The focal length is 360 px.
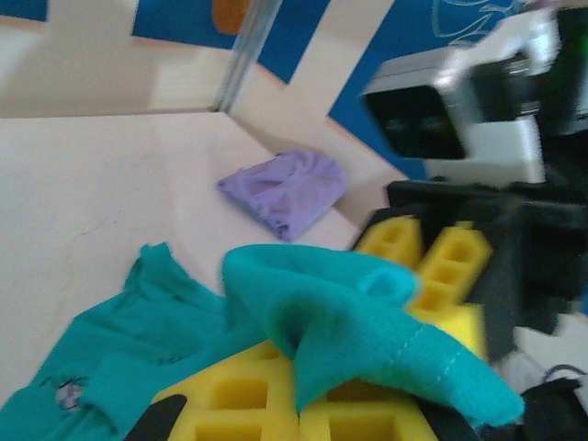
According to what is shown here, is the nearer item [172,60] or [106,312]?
[106,312]

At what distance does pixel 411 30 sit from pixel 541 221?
0.591 metres

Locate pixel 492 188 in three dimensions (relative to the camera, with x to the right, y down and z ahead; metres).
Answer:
(0.094, -0.015, 0.169)

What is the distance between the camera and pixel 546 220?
0.477ft

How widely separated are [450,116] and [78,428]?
0.318 metres

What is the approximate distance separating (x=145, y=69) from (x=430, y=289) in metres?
0.659

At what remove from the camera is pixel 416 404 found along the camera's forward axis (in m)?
0.060

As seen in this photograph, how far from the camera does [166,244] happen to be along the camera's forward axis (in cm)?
39.5

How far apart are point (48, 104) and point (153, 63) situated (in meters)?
0.188

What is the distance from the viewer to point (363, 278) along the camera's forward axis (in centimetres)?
8.6

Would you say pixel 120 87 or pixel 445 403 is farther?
pixel 120 87

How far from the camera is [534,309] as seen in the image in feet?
0.527

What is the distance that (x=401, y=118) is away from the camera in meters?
0.154

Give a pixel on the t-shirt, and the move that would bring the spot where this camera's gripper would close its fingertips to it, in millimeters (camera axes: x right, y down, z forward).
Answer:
[367,322], offset (11, -17, -32)

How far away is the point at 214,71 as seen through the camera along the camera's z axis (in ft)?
2.546

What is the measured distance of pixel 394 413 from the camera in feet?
0.191

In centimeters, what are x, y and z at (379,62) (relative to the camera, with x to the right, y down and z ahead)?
(15.8, -29.1, 66.7)

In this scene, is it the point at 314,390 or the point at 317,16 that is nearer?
the point at 314,390
